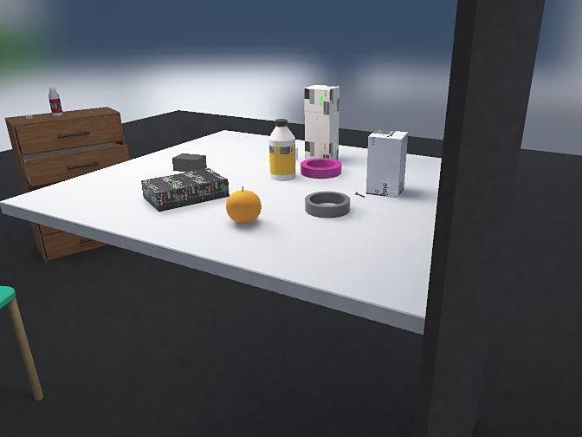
Of the block at column 189, row 162 and the surface at column 155, row 179, the one nearer the lens is the surface at column 155, row 179.
Of the bottle at column 281, row 153 and the surface at column 351, row 331, the one nearer the lens is the bottle at column 281, row 153.
Of the box at column 184, row 189 and the surface at column 181, row 161, the one nearer the lens is the box at column 184, row 189.
